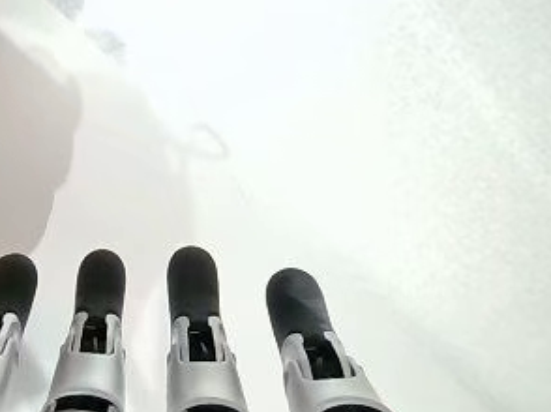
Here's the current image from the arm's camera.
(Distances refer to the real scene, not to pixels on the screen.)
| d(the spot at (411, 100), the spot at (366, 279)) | 0.23 m |
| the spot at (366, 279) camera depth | 0.80 m |
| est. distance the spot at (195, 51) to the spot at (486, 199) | 0.40 m |
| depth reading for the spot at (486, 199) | 0.78 m |
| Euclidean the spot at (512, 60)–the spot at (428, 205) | 0.17 m |
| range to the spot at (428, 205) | 0.77 m |
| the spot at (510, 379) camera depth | 0.92 m |
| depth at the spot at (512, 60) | 0.70 m |
